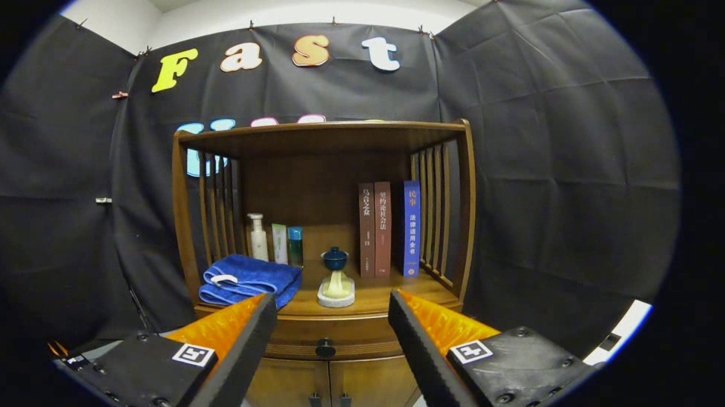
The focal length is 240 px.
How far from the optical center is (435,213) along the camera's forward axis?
1.968 ft

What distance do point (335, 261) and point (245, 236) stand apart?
0.30 metres

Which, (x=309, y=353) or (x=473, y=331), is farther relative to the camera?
(x=309, y=353)

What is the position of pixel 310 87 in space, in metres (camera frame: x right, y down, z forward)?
(-0.237, -0.651, 1.035)

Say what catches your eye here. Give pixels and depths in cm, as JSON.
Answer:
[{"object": "dark round knob", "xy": [324, 348], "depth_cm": 36.3}, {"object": "folded blue towel", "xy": [248, 279], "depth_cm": 42.3}, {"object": "countertop", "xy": [372, 298], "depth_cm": 46.9}, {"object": "wooden cabinet", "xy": [328, 235], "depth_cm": 73.4}, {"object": "small blue-topped ornament", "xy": [336, 282], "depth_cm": 44.4}]

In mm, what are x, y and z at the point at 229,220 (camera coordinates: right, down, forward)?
(-358, 55, 589)

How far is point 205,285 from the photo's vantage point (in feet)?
1.25

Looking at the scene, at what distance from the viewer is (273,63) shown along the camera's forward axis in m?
0.99

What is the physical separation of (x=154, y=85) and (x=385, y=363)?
5.715 ft

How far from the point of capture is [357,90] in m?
1.08

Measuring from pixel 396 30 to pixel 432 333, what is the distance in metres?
1.69

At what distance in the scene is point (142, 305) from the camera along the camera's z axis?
838mm

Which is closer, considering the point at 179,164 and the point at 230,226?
the point at 179,164

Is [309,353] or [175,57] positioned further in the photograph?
[175,57]

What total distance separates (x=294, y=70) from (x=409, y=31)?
83.6cm

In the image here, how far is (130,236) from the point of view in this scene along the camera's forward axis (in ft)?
2.72

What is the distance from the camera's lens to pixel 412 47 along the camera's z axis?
1.15 m

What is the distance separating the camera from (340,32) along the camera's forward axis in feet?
3.51
